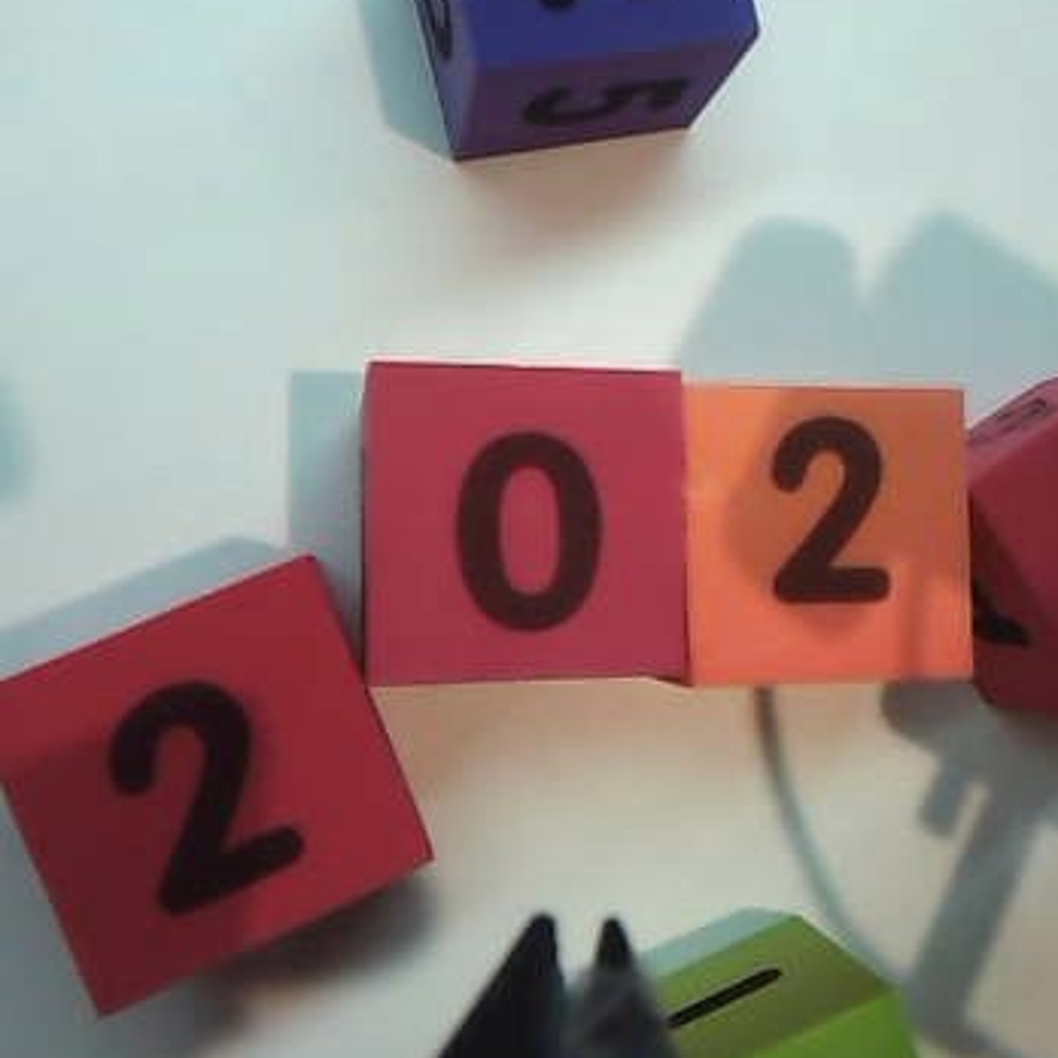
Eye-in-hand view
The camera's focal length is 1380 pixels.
Q: Is the orange block at pixel x=825, y=490's width under 10 cm?
A: Yes
Q: Distance of the green block at pixel x=791, y=1038 relative to the orange block at pixel x=825, y=490? I need it in centimeters. Digits only.
A: 8.8
Q: What depth would a depth sensor at the camera report for the green block at pixel x=791, y=1038? I need it in centimeters. Digits only.
A: 22.1
